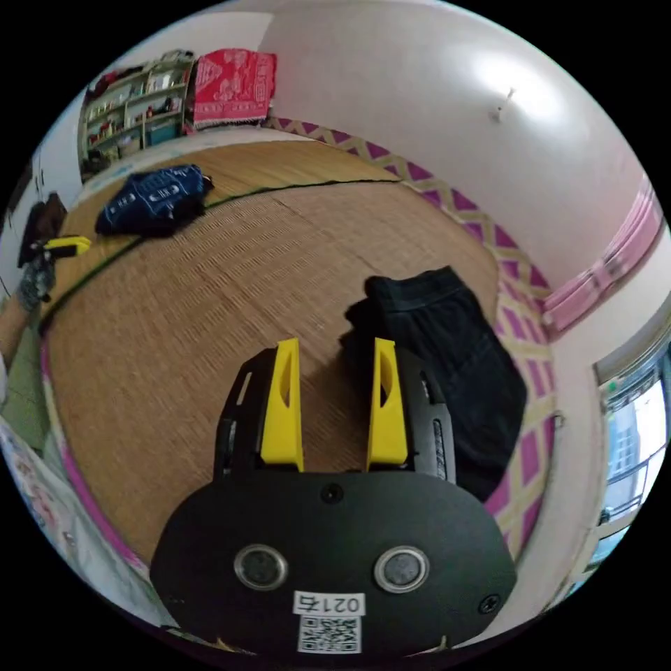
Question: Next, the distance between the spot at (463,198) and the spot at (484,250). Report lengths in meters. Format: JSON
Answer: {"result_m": 0.43}

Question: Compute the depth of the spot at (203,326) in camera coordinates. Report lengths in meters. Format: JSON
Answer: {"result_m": 0.26}

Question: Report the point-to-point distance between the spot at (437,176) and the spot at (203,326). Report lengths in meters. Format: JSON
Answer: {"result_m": 1.65}

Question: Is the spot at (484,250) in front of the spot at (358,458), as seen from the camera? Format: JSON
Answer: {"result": false}

